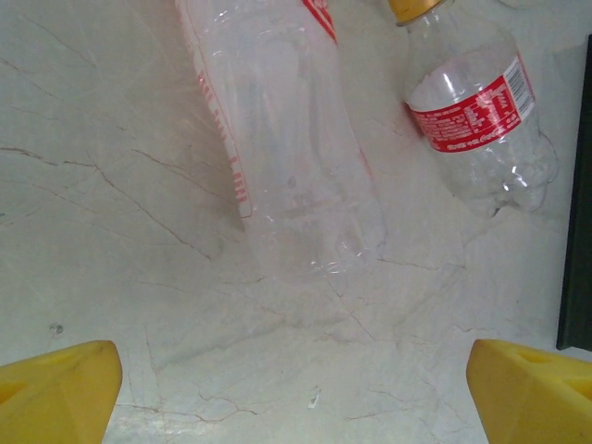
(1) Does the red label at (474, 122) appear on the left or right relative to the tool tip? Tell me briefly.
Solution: My answer: right.
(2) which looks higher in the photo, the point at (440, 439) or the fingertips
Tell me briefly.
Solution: The fingertips are higher in the photo.
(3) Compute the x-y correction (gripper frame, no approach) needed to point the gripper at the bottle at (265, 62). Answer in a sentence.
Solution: Move the gripper 0.009 m left and 0.068 m up.
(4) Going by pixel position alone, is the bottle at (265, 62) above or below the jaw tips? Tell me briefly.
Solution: In the frame, the bottle at (265, 62) is above the jaw tips.
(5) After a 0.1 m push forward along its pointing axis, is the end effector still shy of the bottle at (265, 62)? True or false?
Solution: false
